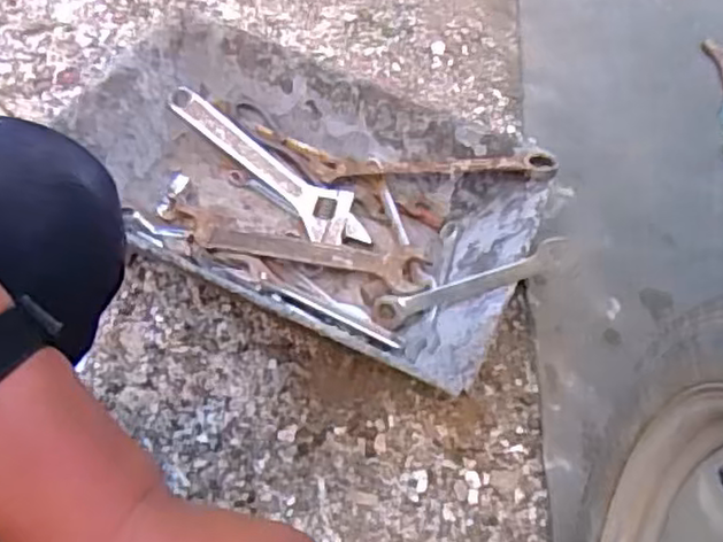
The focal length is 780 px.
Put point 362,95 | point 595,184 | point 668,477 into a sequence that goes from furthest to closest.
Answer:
point 595,184 > point 362,95 > point 668,477

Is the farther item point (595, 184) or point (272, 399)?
point (595, 184)

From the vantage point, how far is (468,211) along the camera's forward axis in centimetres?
86.6

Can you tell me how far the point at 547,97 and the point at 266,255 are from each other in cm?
45.9

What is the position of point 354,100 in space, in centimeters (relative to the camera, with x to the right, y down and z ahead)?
(-0.8, -19.2, 86.0)

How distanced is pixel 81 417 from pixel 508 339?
57.0 centimetres

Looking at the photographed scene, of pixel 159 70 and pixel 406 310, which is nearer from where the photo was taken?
pixel 406 310

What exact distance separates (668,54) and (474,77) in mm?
281

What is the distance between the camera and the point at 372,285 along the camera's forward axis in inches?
31.64

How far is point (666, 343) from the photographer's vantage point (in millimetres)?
522

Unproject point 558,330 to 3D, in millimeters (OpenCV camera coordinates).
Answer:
(203, 60, 823)

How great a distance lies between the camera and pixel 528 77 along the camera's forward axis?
1.03 metres

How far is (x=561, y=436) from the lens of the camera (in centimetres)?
75.1

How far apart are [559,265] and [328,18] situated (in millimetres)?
572

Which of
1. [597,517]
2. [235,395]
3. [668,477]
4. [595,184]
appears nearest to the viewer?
[668,477]

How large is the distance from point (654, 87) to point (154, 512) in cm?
92.5

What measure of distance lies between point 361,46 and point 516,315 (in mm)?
449

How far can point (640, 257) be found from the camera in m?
0.89

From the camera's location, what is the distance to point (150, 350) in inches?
30.11

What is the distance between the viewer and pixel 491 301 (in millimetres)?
721

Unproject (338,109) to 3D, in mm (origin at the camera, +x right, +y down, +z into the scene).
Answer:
(-26, -184, 872)

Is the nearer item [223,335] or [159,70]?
[223,335]

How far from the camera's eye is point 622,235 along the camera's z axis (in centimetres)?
90.8
